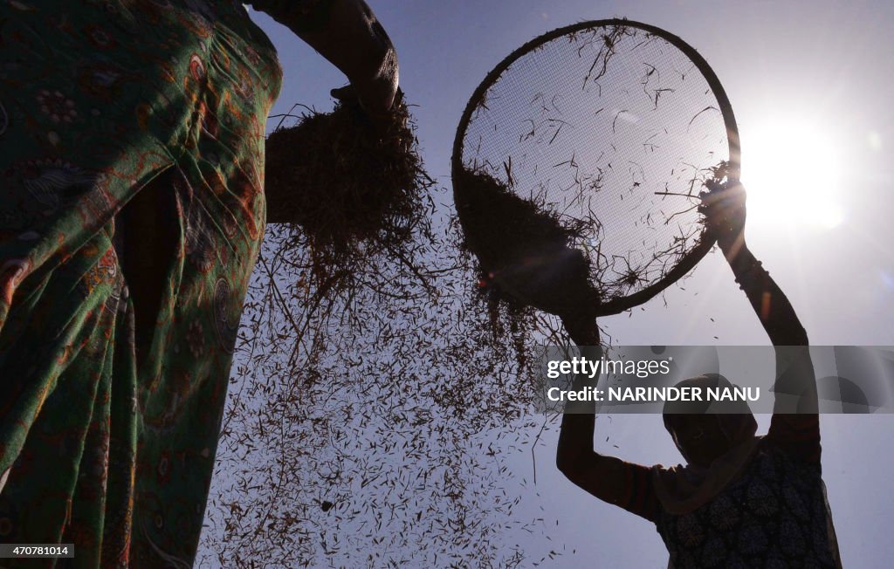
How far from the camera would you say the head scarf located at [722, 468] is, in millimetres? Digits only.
2314

